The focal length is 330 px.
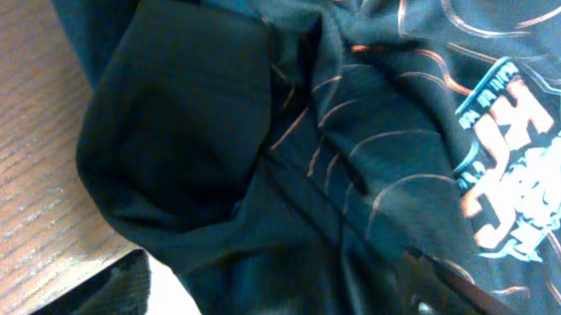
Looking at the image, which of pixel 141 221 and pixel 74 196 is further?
pixel 74 196

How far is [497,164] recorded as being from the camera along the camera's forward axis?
0.358ft

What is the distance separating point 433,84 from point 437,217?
0.043m

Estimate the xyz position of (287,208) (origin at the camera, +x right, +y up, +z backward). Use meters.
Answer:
(0.002, -0.017, -0.107)

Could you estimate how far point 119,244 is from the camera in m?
0.128

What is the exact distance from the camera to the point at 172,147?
10.0cm

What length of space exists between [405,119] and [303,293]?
0.066 m

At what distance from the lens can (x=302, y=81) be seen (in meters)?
0.110

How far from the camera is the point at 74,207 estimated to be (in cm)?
12.3

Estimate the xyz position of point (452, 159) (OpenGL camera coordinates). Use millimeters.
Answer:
(56, -1, -106)

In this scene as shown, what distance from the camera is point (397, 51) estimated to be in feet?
0.353

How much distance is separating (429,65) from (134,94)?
0.307 feet

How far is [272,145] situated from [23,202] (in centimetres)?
9.7

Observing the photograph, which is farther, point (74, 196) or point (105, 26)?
point (74, 196)

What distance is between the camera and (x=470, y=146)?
0.351 feet

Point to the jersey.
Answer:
(404, 110)

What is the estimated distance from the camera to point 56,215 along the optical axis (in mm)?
122
